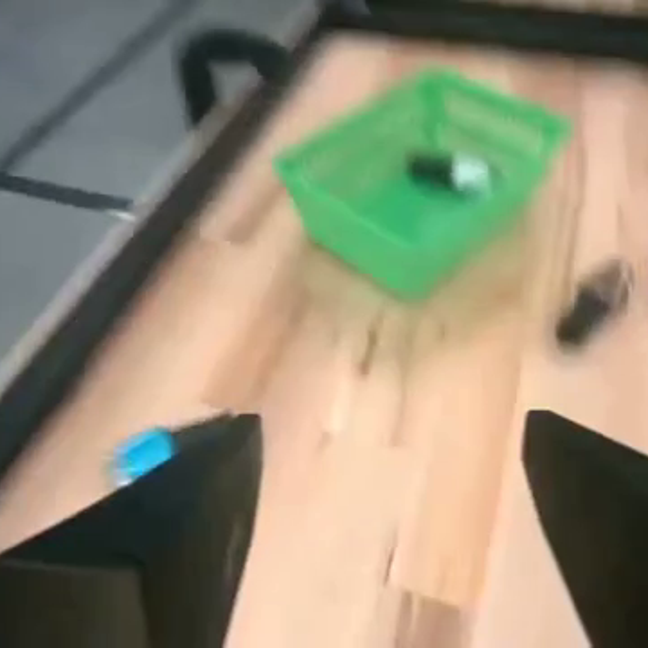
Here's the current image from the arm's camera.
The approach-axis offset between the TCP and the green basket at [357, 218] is 21.6 centimeters.
